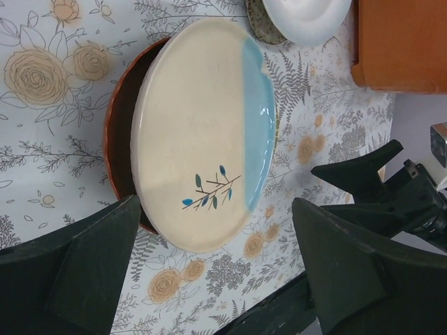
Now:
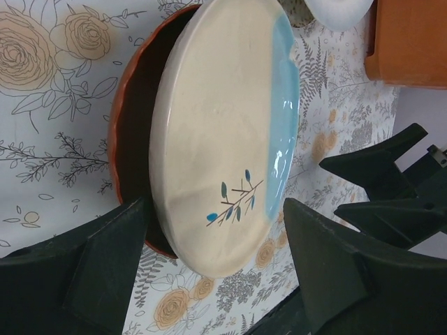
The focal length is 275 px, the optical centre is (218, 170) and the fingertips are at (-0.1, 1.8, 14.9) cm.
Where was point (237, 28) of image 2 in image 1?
[203, 53]
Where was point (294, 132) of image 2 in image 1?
[272, 135]
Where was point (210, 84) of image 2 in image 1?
[180, 97]
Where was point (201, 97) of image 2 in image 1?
[172, 107]
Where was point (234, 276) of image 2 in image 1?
[223, 263]
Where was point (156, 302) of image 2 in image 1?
[149, 279]
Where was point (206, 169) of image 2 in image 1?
[179, 162]
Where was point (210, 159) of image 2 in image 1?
[183, 155]
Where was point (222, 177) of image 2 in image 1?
[195, 170]
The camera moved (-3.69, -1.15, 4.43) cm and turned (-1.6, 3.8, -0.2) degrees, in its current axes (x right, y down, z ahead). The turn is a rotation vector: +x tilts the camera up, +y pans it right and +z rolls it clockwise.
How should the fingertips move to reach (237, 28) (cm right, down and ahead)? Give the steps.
In image 1: (203, 53)
Lens distortion: small
Corrected for the turn = (203, 53) rotated by (1.6, -3.8, 0.2) degrees = (185, 43)
Shift in x = 185 − 237 = -52 px
Pixels from centre = 185 − 218 = -33 px
Depth = (focal length × move right − pixels from centre × move ahead) / shift = (275 × (-3.69) − (-33) × 4.43) / (-52) = (-1014.75 − (-146.19)) / (-52) = -868.56 / (-52) = 16.7 cm
Right of the camera = (x − centre x) × depth / focal length = (237 − 218) × 16.7 / 275 = 1.2 cm
Down from the camera = (y − centre y) × depth / focal length = (28 − 170) × 16.7 / 275 = -8.6 cm
From the fingertips = (right, down, depth) − fingertips = (1.2, -8.6, 16.7) − (-0.1, 1.8, 14.9) = (1.3, -10.4, 1.8) cm
Between the fingers? no
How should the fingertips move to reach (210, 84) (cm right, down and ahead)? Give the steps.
In image 1: (180, 97)
Lens distortion: small
Corrected for the turn = (180, 97) rotated by (1.6, -3.8, 0.2) degrees = (161, 88)
Shift in x = 161 − 210 = -49 px
Pixels from centre = 161 − 218 = -57 px
Depth = (focal length × move right − pixels from centre × move ahead) / shift = (275 × (-3.69) − (-57) × 4.43) / (-49) = (-1014.75 − (-252.51)) / (-49) = -762.24 / (-49) = 15.6 cm
Right of the camera = (x − centre x) × depth / focal length = (210 − 218) × 15.6 / 275 = -0.5 cm
Down from the camera = (y − centre y) × depth / focal length = (84 − 170) × 15.6 / 275 = -4.9 cm
From the fingertips = (right, down, depth) − fingertips = (-0.5, -4.9, 15.6) − (-0.1, 1.8, 14.9) = (-0.4, -6.7, 0.7) cm
Between the fingers? no
